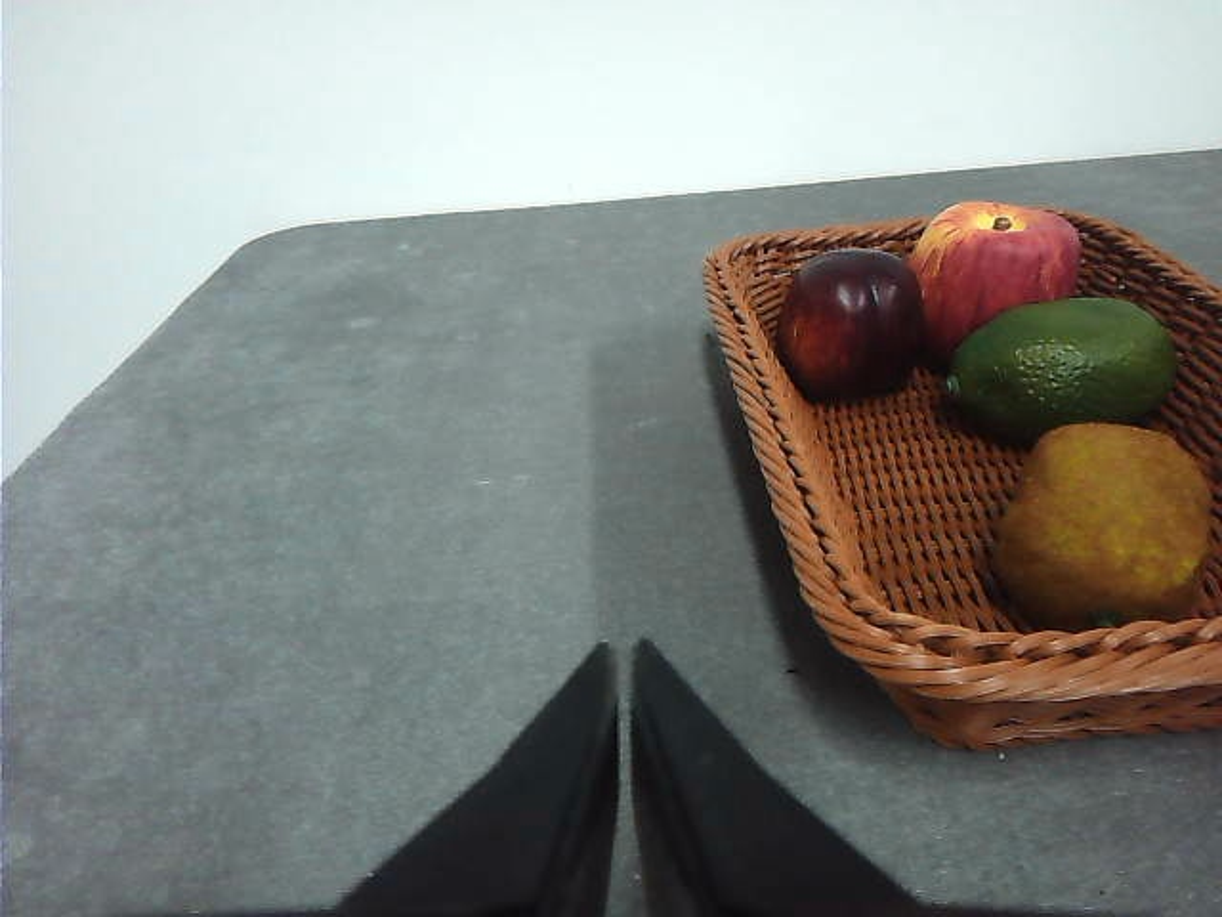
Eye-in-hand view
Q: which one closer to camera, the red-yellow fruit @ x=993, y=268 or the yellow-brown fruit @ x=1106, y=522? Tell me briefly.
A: The yellow-brown fruit is closer to the camera.
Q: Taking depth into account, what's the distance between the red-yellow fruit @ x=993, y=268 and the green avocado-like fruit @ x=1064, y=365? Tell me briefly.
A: That's roughly 0.060m.
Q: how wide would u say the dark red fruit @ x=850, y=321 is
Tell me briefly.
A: Probably around 0.062m.
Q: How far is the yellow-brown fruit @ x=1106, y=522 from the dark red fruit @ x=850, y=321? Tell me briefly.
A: Roughly 0.141m.
